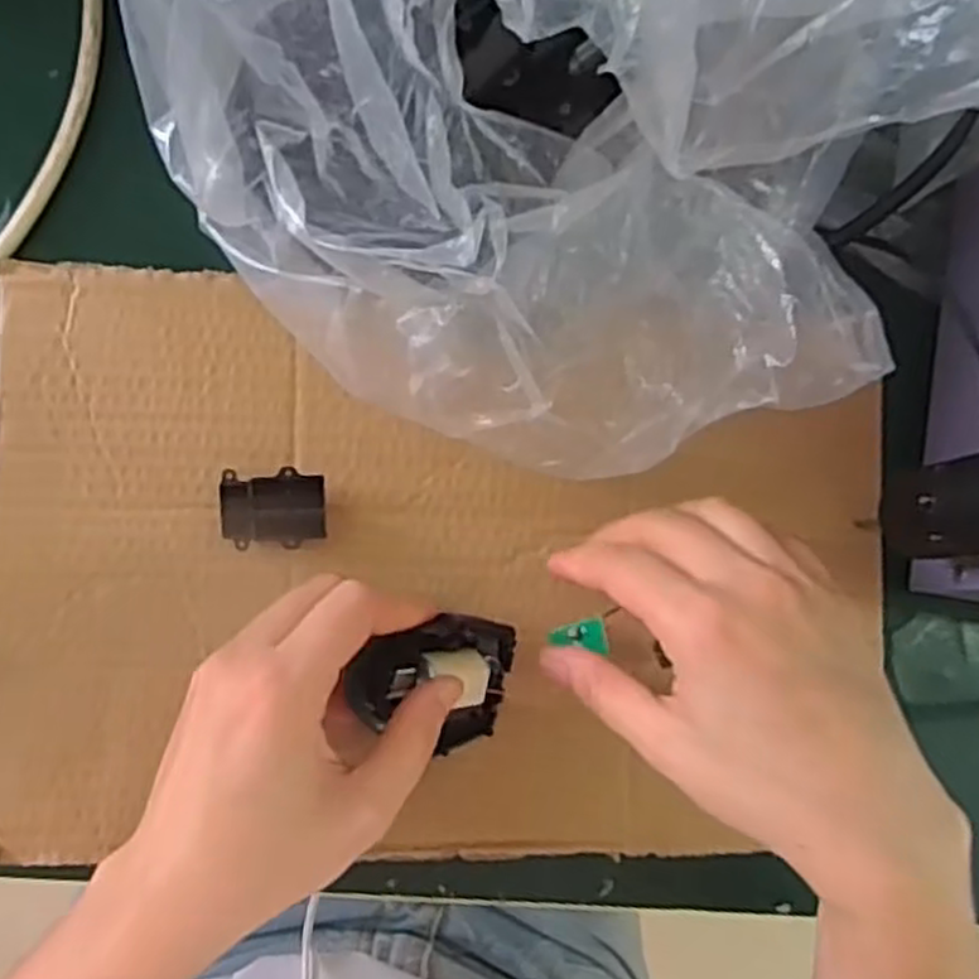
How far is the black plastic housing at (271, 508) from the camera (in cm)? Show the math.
Edge pixels: (219, 508), (325, 508)
Real size: about 3.9 cm
Size in pixels = 325 - 219 = 106 px
Focal length: about 930 px
Distance from the camera = focal length * real size / size in pixels = 930 * 3.9 / 106 = 34.2 cm
